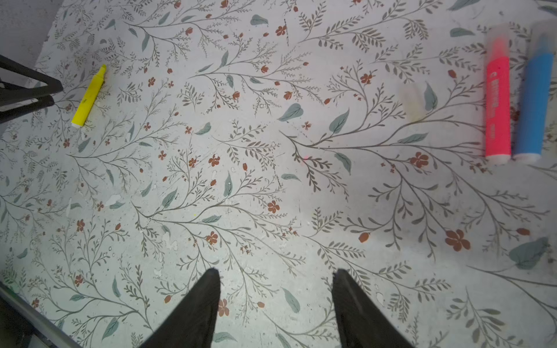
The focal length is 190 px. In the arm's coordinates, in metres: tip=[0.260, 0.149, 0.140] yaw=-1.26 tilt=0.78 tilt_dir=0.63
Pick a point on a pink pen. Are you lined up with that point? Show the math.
Pink pen: at (497, 102)
Going straight down, the gripper lands at: (310, 249)
Gap right in the image ≈ 0.185 m
Gap up in the image ≈ 0.127 m
Image right, in the arm's axes = (cos(yaw), sin(yaw)) = (cos(-1.26), sin(-1.26)) = (0.306, -0.952)
Image up, in the arm's axes = (-sin(yaw), cos(yaw)) = (0.952, 0.306)
Move = gap right × image right + gap up × image up = 0.185 × (0.306, -0.952) + 0.127 × (0.952, 0.306) = (0.178, -0.137) m
Target = tip + move = (0.260, 0.149) + (0.178, -0.137) = (0.438, 0.012) m
Distance to move = √(0.178² + (-0.137)²) = 0.225 m
Lined up (within 0.02 m)? 0.225 ≥ 0.02, so no
